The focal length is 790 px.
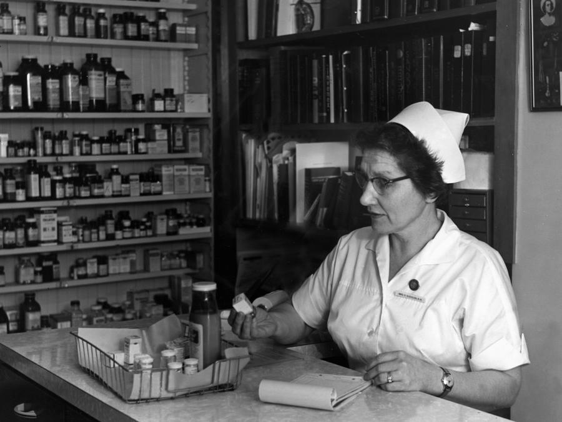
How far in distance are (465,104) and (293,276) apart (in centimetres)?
139

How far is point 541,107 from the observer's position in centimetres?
236

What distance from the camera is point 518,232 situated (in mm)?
2469

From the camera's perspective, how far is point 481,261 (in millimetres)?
1989

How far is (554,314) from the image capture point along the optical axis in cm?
240

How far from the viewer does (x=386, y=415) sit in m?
1.54

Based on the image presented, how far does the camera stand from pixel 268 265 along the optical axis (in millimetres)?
3930

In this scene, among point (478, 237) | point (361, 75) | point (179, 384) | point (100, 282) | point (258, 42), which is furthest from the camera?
point (100, 282)

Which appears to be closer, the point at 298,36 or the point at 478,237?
the point at 478,237

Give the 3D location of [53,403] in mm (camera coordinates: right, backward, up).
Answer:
(-533, -1860, -450)

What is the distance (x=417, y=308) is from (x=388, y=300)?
0.09m

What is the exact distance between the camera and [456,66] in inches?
104

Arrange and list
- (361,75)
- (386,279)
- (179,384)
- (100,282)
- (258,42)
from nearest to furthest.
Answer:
(179,384), (386,279), (361,75), (258,42), (100,282)

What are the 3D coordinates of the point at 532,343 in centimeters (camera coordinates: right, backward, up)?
(79, -248, -41)

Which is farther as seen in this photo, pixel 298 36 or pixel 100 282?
pixel 100 282

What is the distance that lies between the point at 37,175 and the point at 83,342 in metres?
2.52

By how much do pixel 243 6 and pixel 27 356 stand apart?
2416 millimetres

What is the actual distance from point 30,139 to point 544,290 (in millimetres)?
2980

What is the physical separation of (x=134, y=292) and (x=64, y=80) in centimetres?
129

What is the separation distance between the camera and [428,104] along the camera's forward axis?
210 centimetres

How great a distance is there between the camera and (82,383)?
1.73m

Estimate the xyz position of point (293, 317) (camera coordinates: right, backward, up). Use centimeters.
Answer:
(4, -231, -31)

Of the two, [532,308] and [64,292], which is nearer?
[532,308]
